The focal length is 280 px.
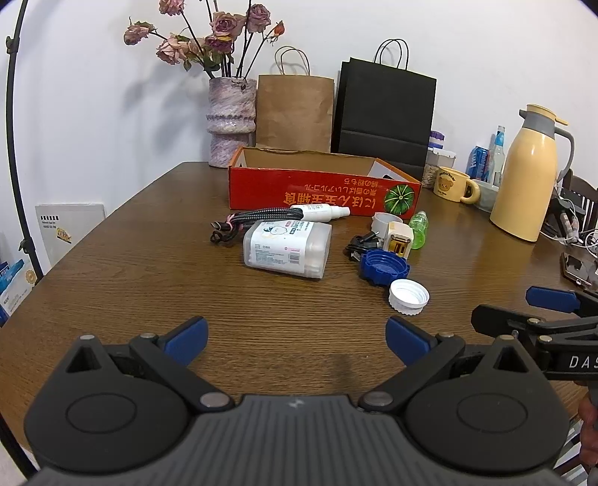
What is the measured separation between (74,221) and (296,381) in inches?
43.35

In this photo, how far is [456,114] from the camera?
73.1cm

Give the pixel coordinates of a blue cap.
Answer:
[382,267]

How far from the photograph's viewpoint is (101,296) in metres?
0.220

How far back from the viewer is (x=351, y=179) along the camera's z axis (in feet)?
1.404

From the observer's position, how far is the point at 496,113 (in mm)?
713

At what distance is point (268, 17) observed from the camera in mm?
452

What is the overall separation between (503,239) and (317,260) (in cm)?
45.3

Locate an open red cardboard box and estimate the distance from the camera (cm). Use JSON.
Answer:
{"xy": [321, 191], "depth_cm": 43.4}

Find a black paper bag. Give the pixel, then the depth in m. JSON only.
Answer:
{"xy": [385, 116], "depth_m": 0.640}

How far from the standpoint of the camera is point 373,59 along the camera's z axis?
2.139 ft

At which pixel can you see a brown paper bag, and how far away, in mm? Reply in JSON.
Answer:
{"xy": [295, 112], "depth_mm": 672}

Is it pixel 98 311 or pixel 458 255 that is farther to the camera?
pixel 458 255

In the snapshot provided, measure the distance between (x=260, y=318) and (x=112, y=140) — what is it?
0.863 metres

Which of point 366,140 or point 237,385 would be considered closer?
point 237,385

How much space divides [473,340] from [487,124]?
0.889m

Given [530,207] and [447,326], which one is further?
[530,207]

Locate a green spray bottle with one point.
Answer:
(418, 233)

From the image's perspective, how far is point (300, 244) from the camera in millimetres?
265

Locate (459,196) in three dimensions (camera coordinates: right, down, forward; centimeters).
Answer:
(43.8, -14.6, 65.5)

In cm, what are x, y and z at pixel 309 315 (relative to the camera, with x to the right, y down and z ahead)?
(1.1, 5.7, 24.0)

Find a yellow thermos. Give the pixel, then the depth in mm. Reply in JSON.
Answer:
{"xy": [526, 178], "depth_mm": 436}

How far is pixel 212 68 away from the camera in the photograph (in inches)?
22.06
